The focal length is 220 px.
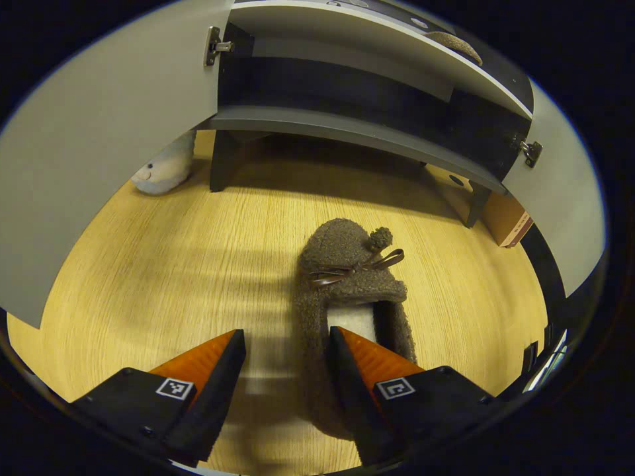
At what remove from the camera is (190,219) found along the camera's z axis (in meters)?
0.22

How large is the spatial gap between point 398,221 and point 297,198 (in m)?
0.15

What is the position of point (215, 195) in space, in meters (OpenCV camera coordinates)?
(-0.135, -0.066, 0.254)

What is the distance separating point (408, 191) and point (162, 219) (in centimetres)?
39.4

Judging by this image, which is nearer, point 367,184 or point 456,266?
point 456,266

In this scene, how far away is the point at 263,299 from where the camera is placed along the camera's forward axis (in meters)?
0.18

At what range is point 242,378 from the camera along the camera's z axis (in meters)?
0.12

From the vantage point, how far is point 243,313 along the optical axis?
16.4 centimetres

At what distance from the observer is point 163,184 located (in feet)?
0.74

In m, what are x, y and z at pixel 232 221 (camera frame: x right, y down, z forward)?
(-0.098, -0.023, 0.231)

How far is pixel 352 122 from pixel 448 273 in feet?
0.84

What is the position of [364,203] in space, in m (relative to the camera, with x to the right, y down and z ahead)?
(0.070, -0.056, 0.301)

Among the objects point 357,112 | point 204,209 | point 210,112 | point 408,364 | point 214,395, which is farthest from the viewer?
point 357,112

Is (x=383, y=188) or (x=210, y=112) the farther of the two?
(x=383, y=188)

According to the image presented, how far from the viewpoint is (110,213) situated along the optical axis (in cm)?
19.1

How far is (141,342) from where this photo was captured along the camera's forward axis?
114 mm

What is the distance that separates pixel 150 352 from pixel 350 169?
0.41 metres

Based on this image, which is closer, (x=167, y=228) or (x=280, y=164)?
(x=167, y=228)

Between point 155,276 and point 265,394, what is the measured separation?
6.38 inches

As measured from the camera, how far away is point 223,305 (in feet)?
0.54

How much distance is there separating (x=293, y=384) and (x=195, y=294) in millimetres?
125

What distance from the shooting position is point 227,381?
8.0 cm

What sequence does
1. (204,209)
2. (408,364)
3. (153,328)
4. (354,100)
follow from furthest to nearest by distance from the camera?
1. (354,100)
2. (204,209)
3. (153,328)
4. (408,364)
